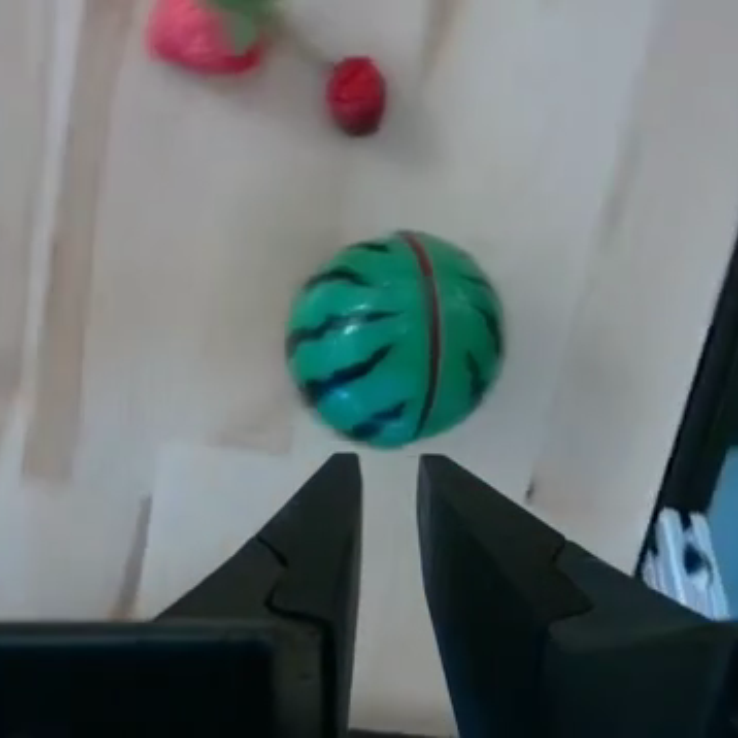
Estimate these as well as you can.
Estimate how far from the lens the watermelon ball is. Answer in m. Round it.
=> It's roughly 0.17 m from the lens.
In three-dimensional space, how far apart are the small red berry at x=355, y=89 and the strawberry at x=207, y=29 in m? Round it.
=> roughly 0.04 m
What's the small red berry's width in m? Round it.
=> Maybe 0.02 m.
